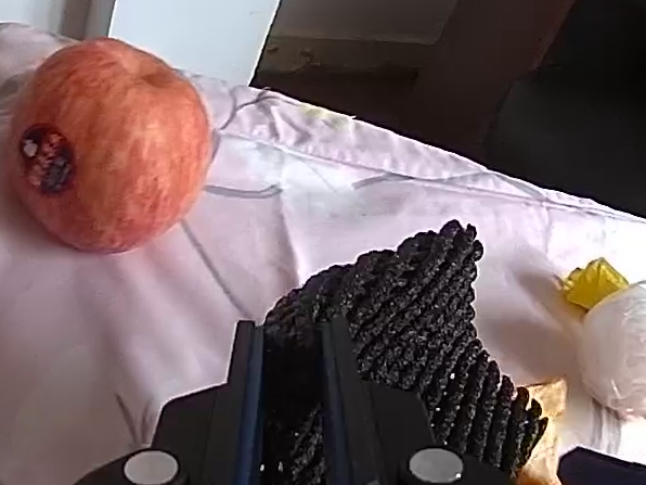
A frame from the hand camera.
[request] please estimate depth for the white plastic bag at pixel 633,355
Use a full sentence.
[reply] The depth of the white plastic bag at pixel 633,355 is 26.7 centimetres.
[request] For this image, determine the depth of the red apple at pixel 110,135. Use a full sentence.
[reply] The red apple at pixel 110,135 has a depth from the camera of 22.5 centimetres.
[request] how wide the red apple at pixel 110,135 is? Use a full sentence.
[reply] The real-world width of the red apple at pixel 110,135 is close to 7.8 centimetres.
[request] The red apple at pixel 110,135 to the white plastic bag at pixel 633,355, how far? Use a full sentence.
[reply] From the red apple at pixel 110,135 to the white plastic bag at pixel 633,355 it is 24.1 centimetres.
